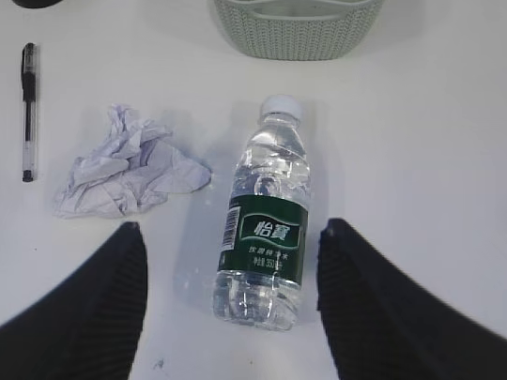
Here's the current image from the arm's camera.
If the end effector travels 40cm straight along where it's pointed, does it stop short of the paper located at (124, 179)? no
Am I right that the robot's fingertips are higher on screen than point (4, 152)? no
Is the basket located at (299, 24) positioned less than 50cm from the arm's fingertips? yes
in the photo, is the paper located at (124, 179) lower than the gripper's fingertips no
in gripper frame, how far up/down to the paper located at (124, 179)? 11.2cm down
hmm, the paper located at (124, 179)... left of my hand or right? left
